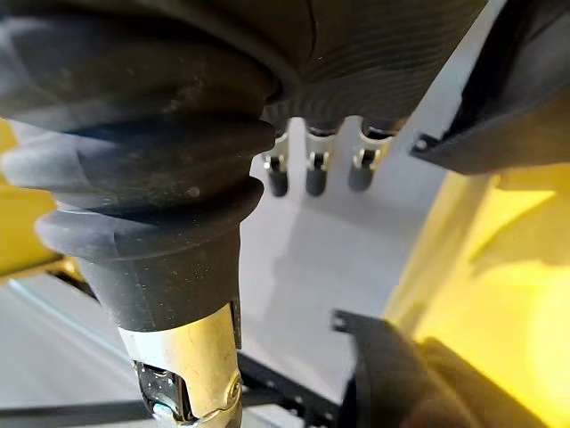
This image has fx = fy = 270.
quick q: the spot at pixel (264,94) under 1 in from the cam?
No.
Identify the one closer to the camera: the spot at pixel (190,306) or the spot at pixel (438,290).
The spot at pixel (190,306).
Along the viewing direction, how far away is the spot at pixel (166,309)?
2.8 in.
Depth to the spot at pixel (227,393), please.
3.6 in.
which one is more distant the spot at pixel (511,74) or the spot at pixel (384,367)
The spot at pixel (384,367).
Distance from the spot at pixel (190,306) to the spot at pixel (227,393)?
1.6 in.
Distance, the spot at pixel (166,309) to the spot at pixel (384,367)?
4.0 in.
